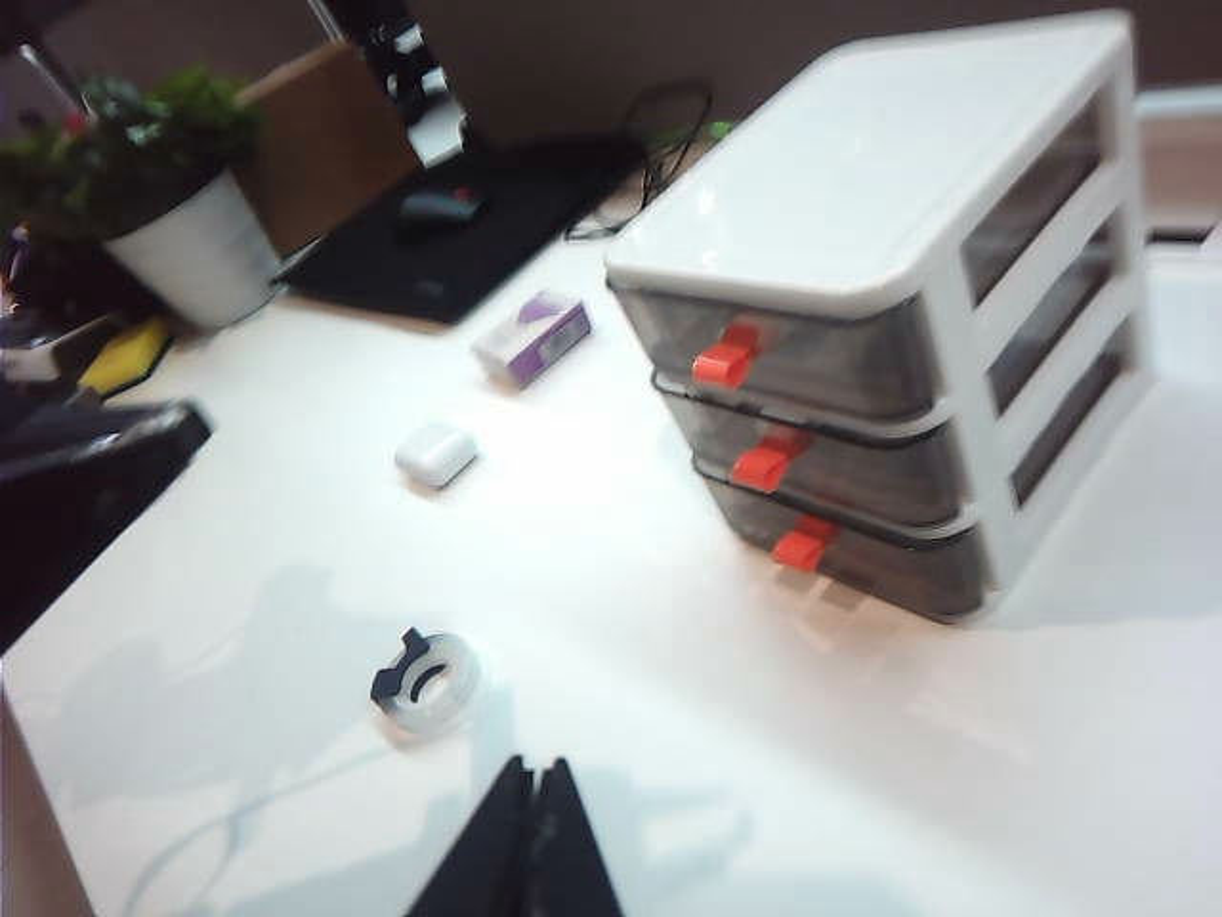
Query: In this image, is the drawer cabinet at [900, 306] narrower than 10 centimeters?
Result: no
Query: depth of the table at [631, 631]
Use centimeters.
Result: 40.2
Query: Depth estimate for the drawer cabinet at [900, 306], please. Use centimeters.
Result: 25.1
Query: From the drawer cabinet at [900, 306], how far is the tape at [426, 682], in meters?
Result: 0.292
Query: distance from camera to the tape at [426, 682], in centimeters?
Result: 42.6
